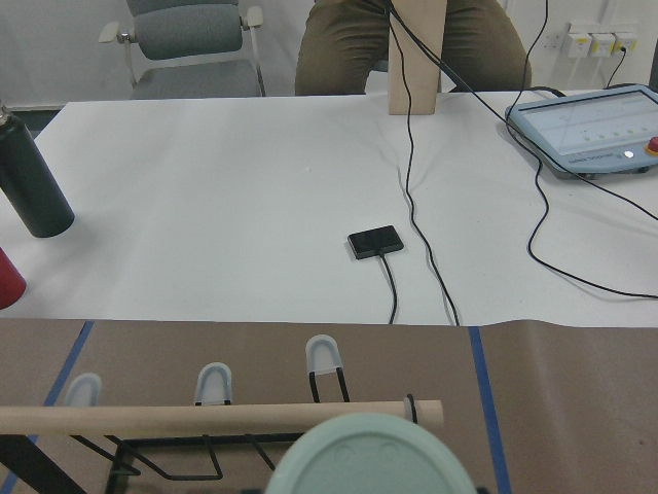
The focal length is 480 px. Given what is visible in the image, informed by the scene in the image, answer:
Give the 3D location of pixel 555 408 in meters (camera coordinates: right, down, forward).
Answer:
(0.198, 0.139, 0.416)

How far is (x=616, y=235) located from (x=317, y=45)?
0.772 metres

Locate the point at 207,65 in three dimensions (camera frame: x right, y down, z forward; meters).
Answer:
(-0.498, -0.751, 1.952)

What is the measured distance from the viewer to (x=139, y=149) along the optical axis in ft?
3.078

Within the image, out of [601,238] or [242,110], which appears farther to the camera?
[242,110]

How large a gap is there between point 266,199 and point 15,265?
0.396 m

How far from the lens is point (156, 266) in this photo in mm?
709

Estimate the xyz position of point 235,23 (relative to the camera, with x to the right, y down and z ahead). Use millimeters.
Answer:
(-372, -902, 1904)

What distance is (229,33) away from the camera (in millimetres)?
1917

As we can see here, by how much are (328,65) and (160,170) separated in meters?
0.480

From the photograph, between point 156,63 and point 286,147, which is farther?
point 156,63

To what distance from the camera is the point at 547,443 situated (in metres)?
0.395

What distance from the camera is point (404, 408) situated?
245 millimetres

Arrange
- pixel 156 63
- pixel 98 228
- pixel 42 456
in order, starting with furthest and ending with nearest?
1. pixel 156 63
2. pixel 98 228
3. pixel 42 456

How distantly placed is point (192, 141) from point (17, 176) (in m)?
0.335

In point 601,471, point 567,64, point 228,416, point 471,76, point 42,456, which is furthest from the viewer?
point 567,64

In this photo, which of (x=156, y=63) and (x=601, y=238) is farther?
(x=156, y=63)

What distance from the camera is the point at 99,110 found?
1060 millimetres

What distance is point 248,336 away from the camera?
48.7 cm

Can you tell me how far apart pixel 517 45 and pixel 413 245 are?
66.9 cm

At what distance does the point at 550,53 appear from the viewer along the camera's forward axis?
7.350 ft

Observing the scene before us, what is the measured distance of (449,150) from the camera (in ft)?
2.907

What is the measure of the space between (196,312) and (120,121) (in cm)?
58.0
